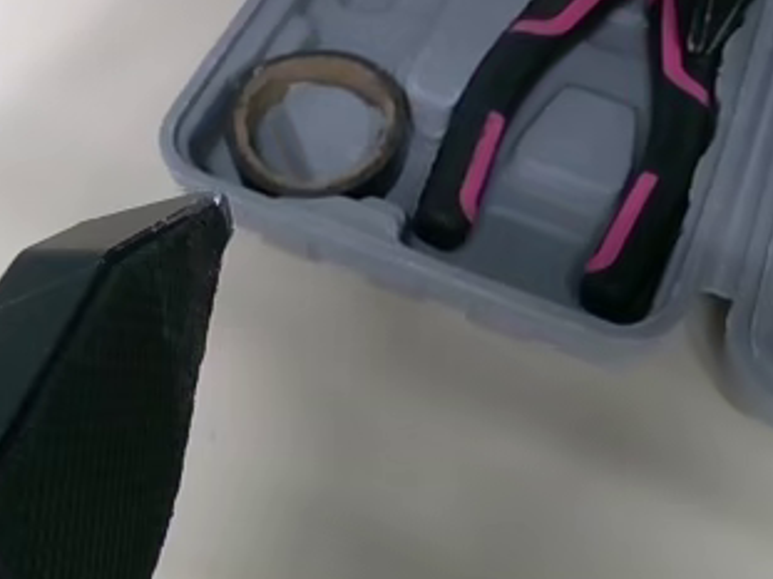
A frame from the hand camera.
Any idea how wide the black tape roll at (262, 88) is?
Approximately 4.2 centimeters.
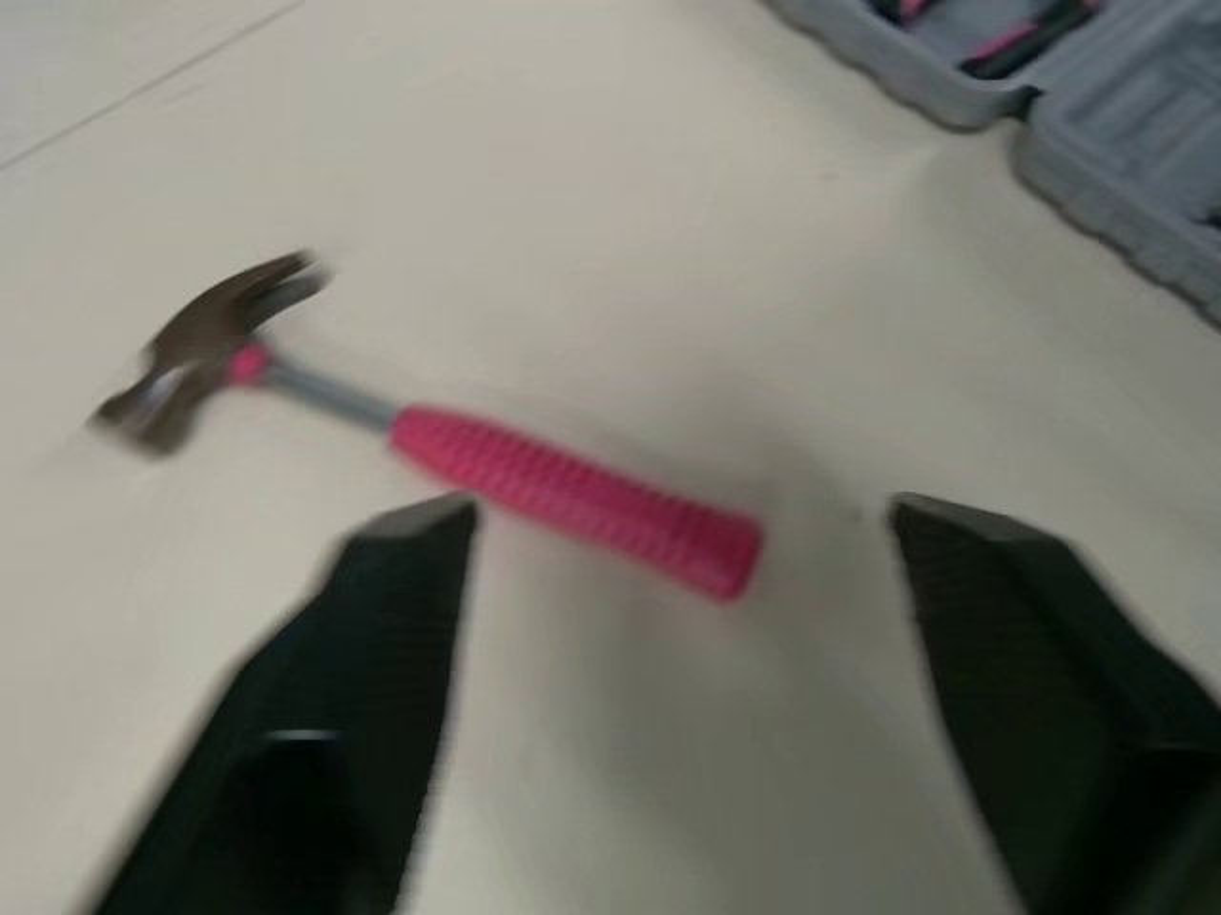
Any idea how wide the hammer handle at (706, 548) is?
Approximately 1.8 centimeters.
